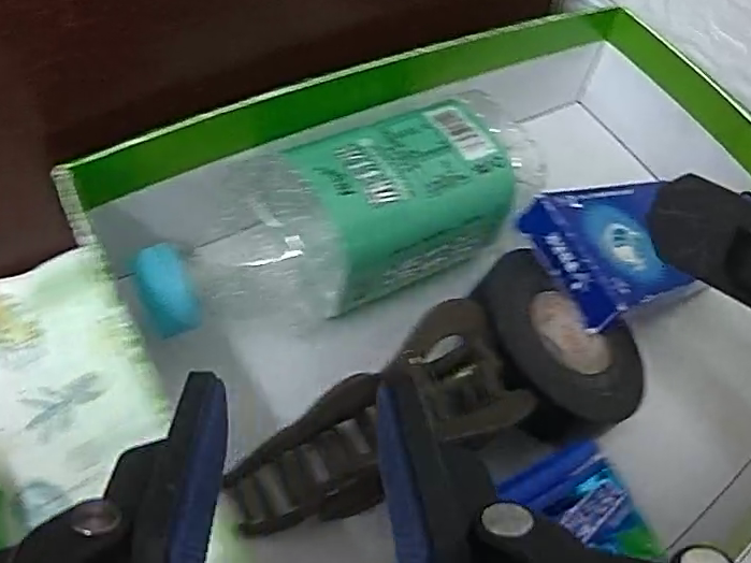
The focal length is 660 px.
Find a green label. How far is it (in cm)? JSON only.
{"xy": [417, 191], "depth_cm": 21.5}
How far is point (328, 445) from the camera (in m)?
0.187
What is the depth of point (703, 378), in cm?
24.1
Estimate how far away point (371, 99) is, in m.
0.249
